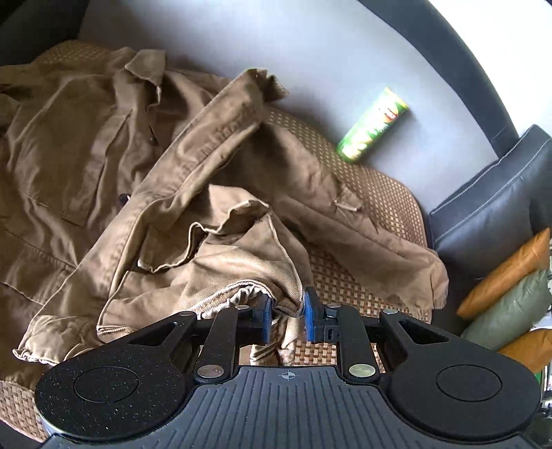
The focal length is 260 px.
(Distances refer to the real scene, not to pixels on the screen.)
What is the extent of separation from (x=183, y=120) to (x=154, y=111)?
49 millimetres

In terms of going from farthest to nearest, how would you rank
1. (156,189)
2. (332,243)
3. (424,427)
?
(332,243) > (156,189) > (424,427)

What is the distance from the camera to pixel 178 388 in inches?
1.95

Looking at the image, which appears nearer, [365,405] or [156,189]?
[365,405]

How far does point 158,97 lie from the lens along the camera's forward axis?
1.096 ft

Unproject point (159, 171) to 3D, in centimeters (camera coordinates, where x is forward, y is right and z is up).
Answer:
(27.8, -14.5, 7.5)

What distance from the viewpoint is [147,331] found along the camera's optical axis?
7.5cm

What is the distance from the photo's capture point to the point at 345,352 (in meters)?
0.07

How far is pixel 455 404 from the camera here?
39mm

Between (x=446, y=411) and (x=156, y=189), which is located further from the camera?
(x=156, y=189)

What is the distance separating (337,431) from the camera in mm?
39

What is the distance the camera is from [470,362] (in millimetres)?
51

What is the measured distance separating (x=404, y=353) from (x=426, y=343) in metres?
0.01

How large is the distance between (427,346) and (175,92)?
452 mm

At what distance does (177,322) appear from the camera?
0.09 metres

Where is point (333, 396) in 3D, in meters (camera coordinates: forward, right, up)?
(0.049, 0.012, -0.037)
